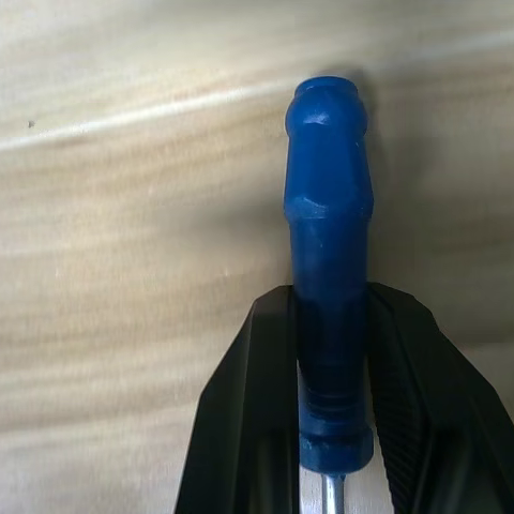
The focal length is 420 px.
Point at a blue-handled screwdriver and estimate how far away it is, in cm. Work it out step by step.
Pixel: (327, 280)
Edges: (292, 280), (365, 280)
Span in pixels = 365 - 292 = 73 px
True span ≈ 1.5 cm
Distance = focal length * true span / span in pixels = 420 * 1.5 / 73 = 8.6 cm
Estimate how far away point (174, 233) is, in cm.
11.0
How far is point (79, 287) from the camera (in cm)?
11.3
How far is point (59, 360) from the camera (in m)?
0.115
